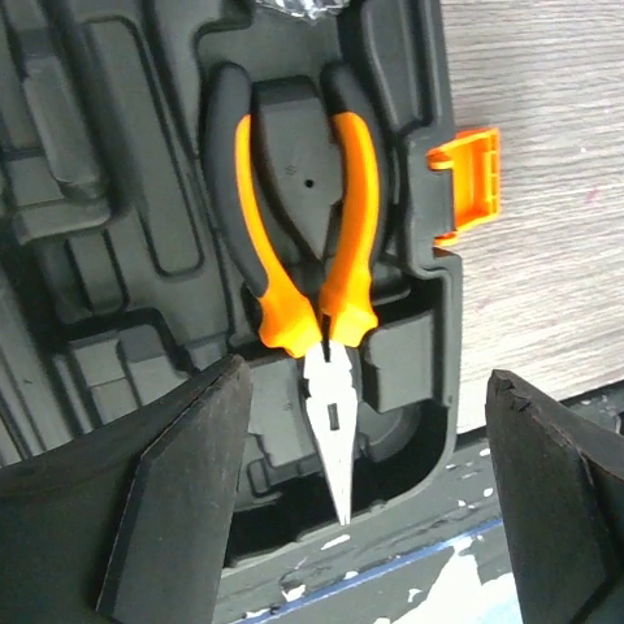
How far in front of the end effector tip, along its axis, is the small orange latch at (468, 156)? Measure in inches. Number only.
4.3
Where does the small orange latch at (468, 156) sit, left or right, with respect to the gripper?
right
